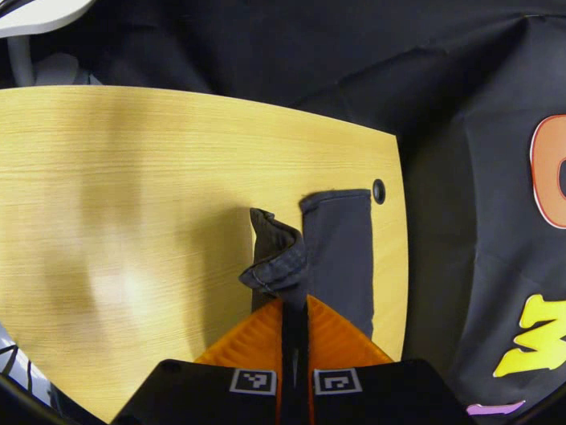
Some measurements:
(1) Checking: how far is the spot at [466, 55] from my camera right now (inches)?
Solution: 15
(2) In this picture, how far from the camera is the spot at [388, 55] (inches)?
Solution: 20
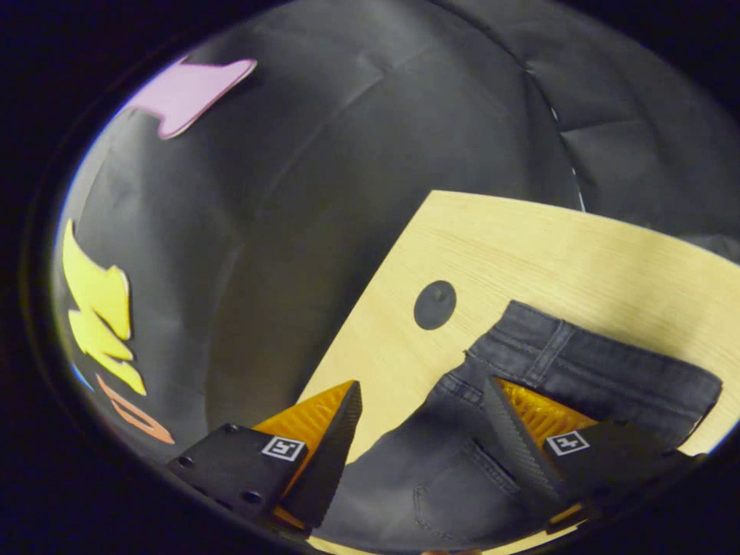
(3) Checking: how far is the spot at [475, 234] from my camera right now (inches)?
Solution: 9
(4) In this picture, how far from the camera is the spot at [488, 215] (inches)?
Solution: 9
